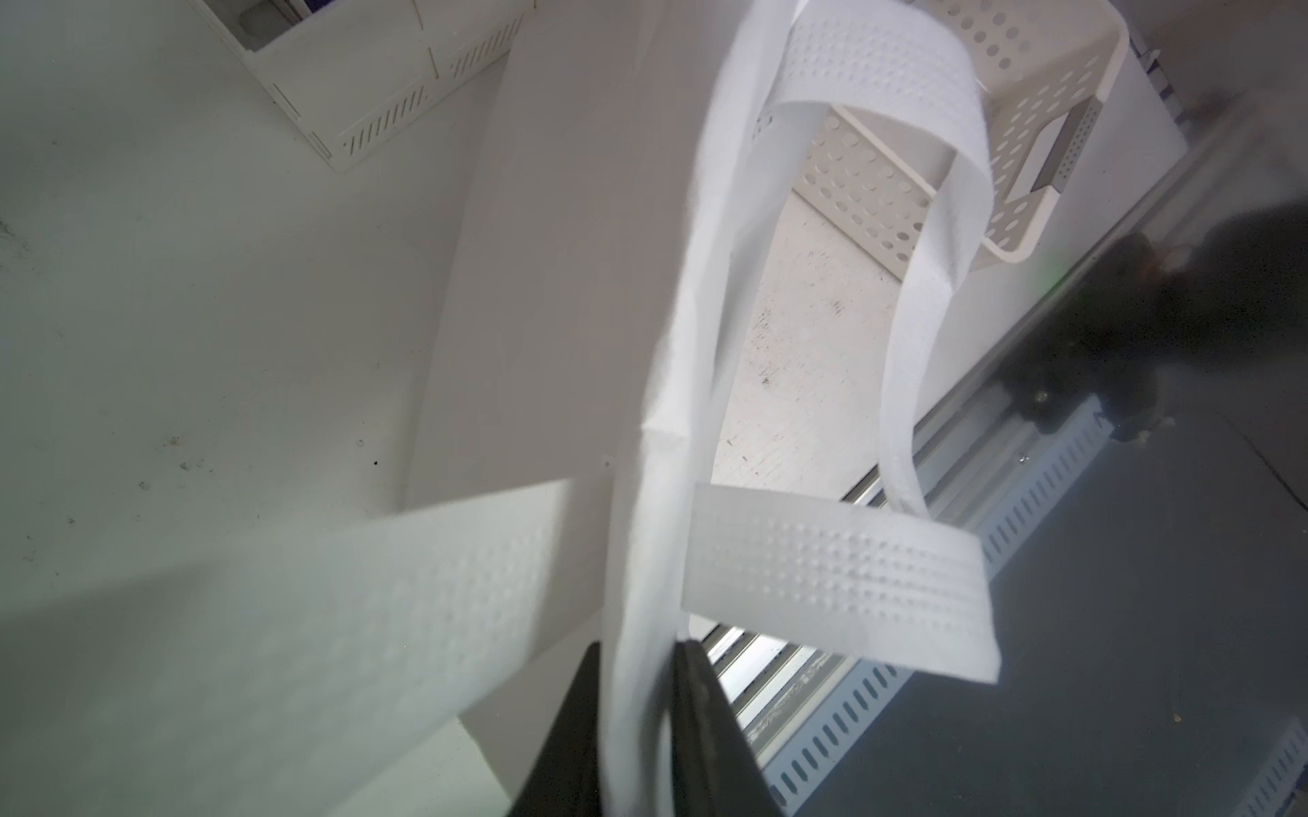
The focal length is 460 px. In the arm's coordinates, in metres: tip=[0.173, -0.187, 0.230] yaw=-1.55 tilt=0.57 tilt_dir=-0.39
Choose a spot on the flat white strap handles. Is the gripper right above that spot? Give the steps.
Flat white strap handles: pixel (835, 587)
Spot straight below the gripper: (646, 662)
Error right in the picture ≈ 0.026 m
Error up in the picture ≈ 0.020 m
Picture right, in the arm's axes = (cos(yaw), sin(yaw)) = (cos(-1.55), sin(-1.55)) = (0.021, -1.000)
Picture up, in the arm's axes = (-sin(yaw), cos(yaw)) = (1.000, 0.021)
Move = error right × picture right + error up × picture up = 0.026 × (0.021, -1.000) + 0.020 × (1.000, 0.021) = (0.021, -0.026) m
Goal = tip + move = (0.173, -0.187) + (0.021, -0.026) = (0.194, -0.213) m
Distance to move = √(0.021² + (-0.026)²) = 0.033 m
Lined up (within 0.02 m)? 0.033 ≥ 0.02, so no
